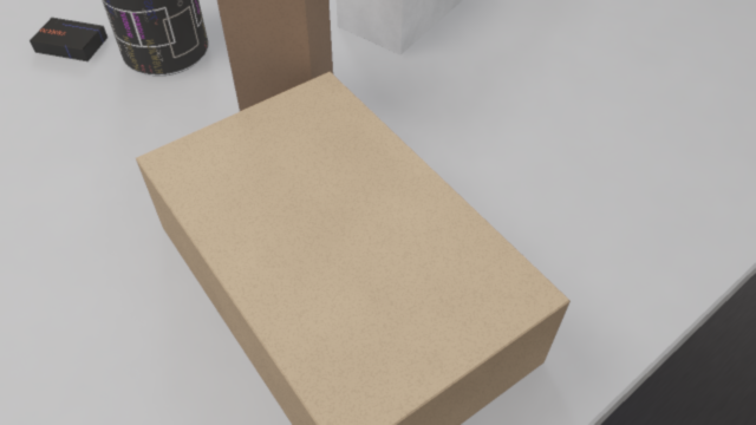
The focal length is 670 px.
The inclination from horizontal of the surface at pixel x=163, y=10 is 90°.
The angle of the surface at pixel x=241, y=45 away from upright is 0°.
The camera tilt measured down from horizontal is 51°.
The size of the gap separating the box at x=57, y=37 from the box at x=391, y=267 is 21 centimeters.
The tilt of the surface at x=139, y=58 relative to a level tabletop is 90°.
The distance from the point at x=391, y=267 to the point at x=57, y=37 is 40 centimeters.
